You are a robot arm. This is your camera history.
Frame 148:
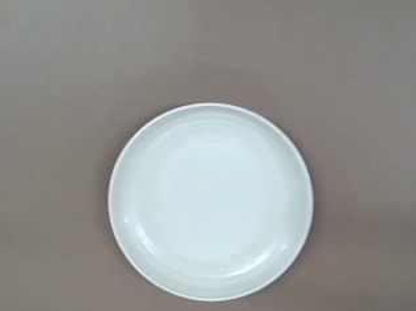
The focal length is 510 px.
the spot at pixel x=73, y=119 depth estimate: 52 cm
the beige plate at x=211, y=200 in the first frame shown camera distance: 51 cm
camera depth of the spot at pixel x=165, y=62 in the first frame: 51 cm
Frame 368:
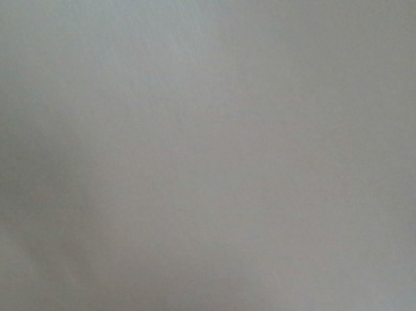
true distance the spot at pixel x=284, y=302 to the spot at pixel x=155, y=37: 15 cm
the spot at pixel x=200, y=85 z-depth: 26 cm
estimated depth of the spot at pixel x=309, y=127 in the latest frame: 26 cm
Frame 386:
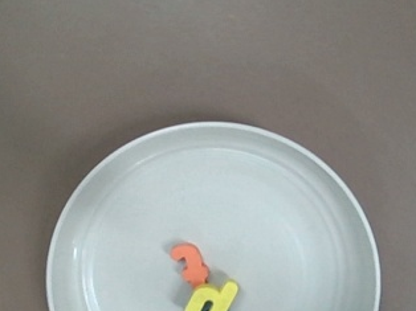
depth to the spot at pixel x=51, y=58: 32 cm
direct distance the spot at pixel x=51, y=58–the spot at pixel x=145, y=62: 6 cm
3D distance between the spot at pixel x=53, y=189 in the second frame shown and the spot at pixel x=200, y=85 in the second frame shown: 9 cm
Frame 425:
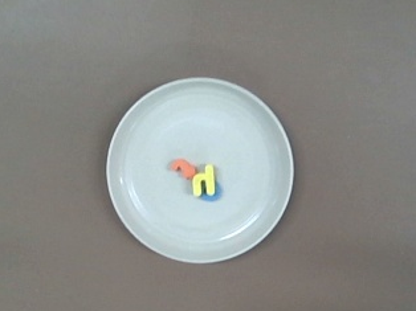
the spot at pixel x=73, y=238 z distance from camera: 58 cm
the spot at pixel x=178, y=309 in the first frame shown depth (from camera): 54 cm
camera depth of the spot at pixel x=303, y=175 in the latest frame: 57 cm
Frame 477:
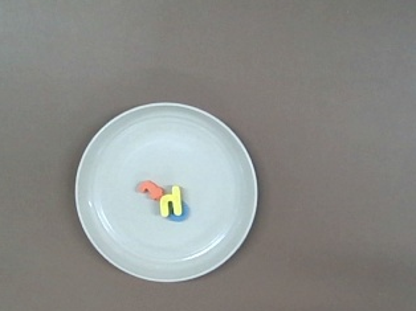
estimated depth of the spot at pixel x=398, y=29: 57 cm
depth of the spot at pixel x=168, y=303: 59 cm
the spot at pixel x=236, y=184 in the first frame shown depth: 51 cm
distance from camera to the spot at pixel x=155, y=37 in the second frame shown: 25 cm
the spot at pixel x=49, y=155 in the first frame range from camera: 53 cm
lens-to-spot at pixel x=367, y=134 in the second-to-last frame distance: 56 cm
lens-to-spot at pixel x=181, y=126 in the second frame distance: 26 cm
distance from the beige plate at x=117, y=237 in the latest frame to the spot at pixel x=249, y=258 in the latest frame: 15 cm
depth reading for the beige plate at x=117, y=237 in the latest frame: 58 cm
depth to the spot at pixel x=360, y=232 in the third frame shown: 29 cm
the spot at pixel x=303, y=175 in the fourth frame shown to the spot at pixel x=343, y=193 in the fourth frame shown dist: 5 cm
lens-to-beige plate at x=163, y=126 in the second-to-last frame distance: 56 cm
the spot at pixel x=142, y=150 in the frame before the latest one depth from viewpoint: 56 cm
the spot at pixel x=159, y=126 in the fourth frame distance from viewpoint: 56 cm
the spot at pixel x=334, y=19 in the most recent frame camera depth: 57 cm
